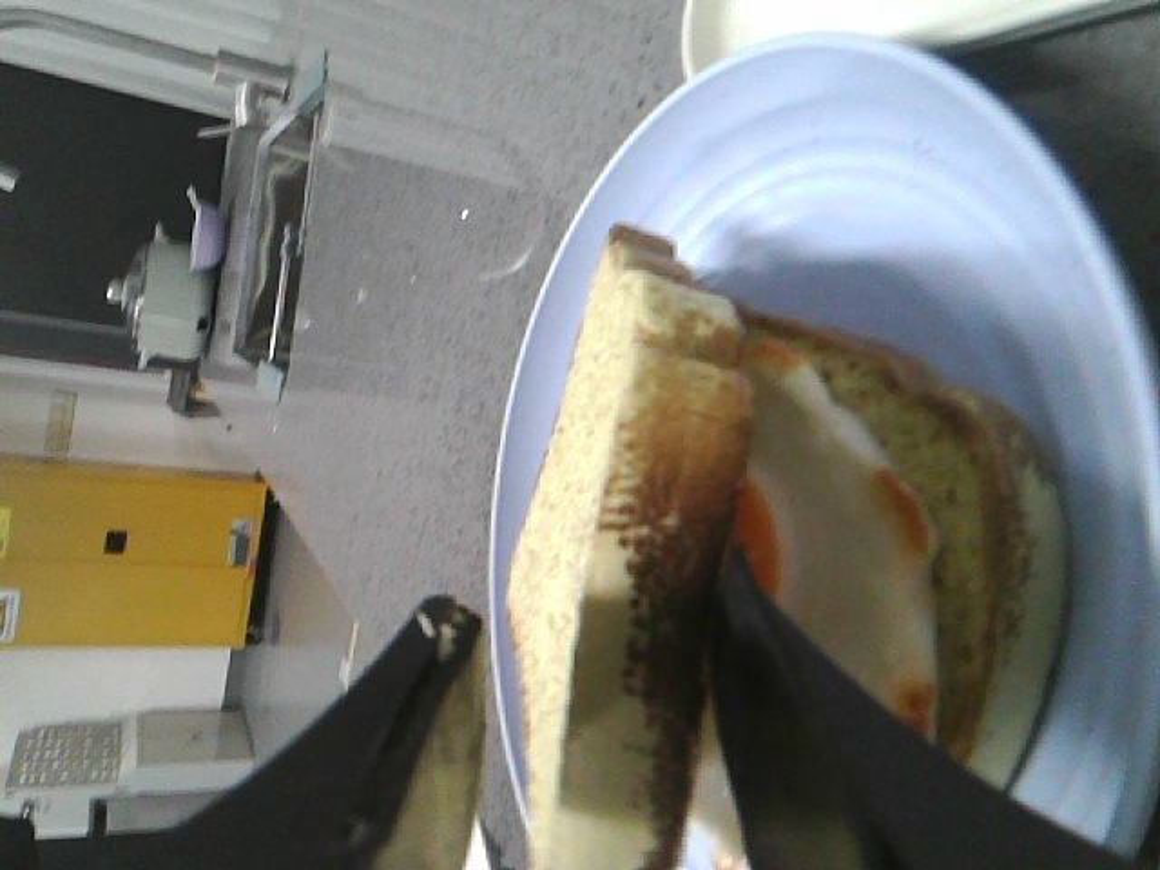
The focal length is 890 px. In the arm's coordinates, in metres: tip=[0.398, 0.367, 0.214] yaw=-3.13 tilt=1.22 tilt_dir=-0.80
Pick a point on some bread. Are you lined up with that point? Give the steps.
Bread: at (626, 546)
Going straight down, the gripper lands at: (929, 675)
Gap right in the picture ≈ 0.016 m (measured parallel to the ground, though from here the point appears left of the landing spot)
Gap up in the picture ≈ 0.011 m
Picture right, in the arm's axes = (cos(yaw), sin(yaw)) = (cos(-3.13), sin(-3.13)) = (-1.000, -0.012)
Picture up, in the arm's axes = (-sin(yaw), cos(yaw)) = (0.012, -1.000)
Move = gap right · picture right + gap up · picture up = 0.016 · (-1.000, -0.012) + 0.011 · (0.012, -1.000) = (-0.016, -0.011) m
Target = tip + move = (0.398, 0.367) + (-0.016, -0.011) = (0.382, 0.356) m
Length of the move = √((-0.016)² + (-0.011)²) = 0.019 m
Lined up (within 0.02 m)? 0.019 < 0.02, so yes
